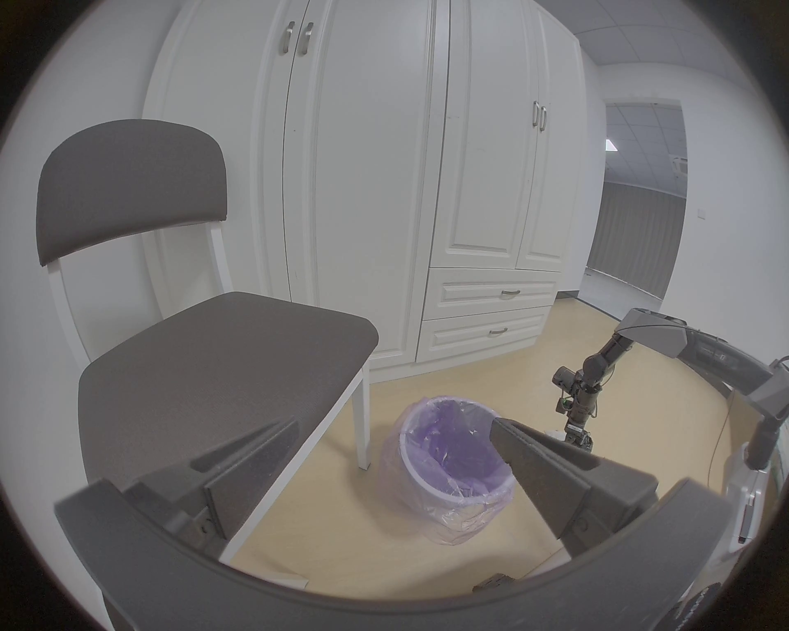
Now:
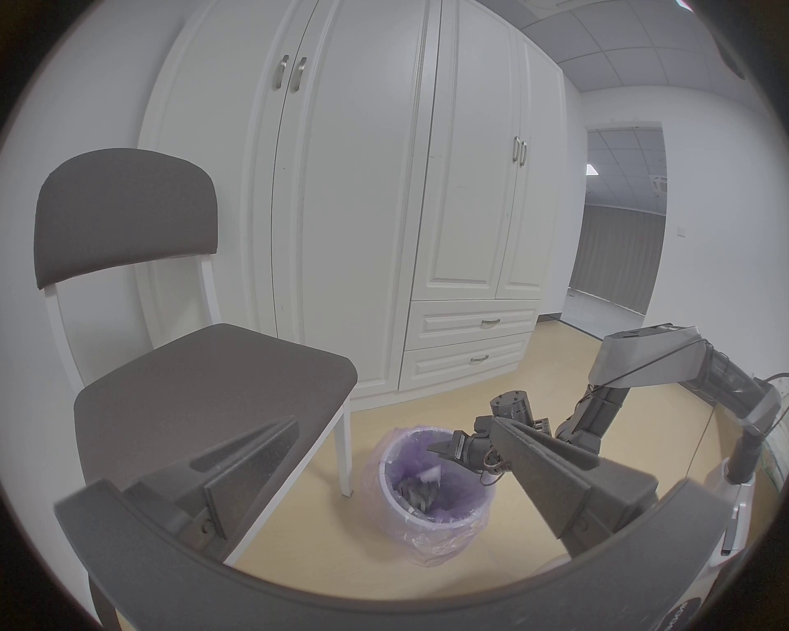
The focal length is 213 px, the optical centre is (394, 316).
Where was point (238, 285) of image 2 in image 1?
[249, 253]
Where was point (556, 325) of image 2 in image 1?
[573, 302]
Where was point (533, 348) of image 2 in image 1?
[551, 324]
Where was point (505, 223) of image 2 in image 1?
[526, 189]
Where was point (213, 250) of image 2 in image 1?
[223, 217]
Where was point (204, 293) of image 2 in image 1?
[215, 261]
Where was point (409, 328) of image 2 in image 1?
[427, 296]
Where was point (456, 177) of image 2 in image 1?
[475, 139]
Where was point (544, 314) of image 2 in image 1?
[562, 291]
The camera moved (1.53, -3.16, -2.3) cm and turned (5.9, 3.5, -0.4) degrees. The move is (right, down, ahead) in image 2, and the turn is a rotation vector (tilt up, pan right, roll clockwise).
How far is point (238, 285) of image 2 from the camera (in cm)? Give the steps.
Match in image 1: (249, 253)
Lens distortion: too large to triangulate
Depth by eye: about 45.5 cm
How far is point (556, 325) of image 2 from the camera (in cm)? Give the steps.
Match in image 1: (573, 302)
Lens distortion: too large to triangulate
Depth by eye: about 202.9 cm
